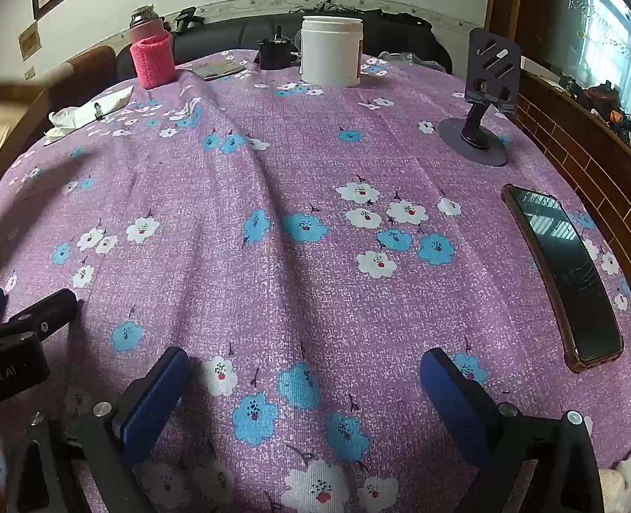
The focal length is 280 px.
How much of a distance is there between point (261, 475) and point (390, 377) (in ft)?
0.215

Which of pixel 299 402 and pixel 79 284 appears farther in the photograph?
pixel 79 284

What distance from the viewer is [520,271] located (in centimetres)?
14.2

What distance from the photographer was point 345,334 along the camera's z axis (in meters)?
0.117

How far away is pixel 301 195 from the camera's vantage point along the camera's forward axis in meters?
0.175

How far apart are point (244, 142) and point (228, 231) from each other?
0.087 meters

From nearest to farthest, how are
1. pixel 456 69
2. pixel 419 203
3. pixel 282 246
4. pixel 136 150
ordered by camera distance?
1. pixel 282 246
2. pixel 419 203
3. pixel 136 150
4. pixel 456 69

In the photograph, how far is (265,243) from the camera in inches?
5.38

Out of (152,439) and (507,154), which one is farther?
(507,154)

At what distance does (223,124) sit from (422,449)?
26.1cm

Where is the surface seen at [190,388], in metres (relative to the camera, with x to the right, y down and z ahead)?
(-0.052, 0.055, 0.098)

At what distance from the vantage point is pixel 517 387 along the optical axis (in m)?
0.097

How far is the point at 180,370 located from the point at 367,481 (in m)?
0.084

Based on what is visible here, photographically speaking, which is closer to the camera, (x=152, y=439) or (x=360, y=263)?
(x=152, y=439)

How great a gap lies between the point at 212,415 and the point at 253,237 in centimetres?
9.1

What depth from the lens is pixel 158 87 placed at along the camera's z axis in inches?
15.08

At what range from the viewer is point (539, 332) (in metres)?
0.115

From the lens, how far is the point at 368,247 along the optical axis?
149mm

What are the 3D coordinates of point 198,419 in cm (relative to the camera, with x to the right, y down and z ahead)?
(-4.6, 6.5, 9.0)

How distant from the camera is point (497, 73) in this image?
0.169m

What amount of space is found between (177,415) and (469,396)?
10.9 centimetres

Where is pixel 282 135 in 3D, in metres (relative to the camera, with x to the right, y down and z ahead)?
(-0.028, -0.105, 0.225)

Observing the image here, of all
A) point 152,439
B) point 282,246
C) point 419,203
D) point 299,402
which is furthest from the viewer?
point 419,203
